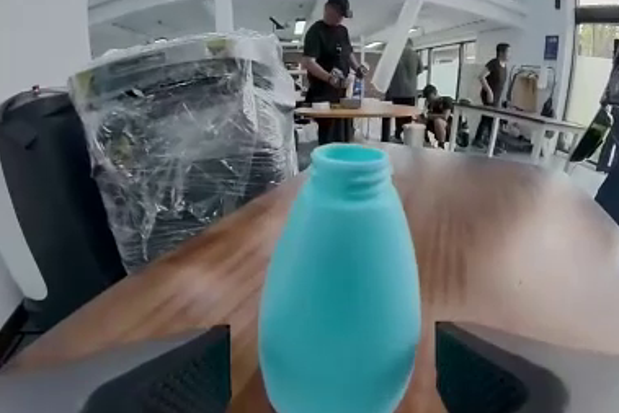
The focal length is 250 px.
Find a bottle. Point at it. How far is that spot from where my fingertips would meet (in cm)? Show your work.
Where the fingertips would meet: at (352, 321), depth ≈ 11.0 cm
Bottle: at (338, 340), depth ≈ 7.0 cm
Forward = object depth - fingertip depth = 7.0 - 11.0 = -4.0 cm
Right of the fingertips ≈ -0.7 cm
Down from the fingertips ≈ -1.3 cm
Total distance = √(forward² + right² + down²) = √((-4.0)² + (-0.7)² + (-1.3)²) = 4.3 cm
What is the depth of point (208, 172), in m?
0.462
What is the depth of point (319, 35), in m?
1.707
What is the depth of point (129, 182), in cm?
43.5
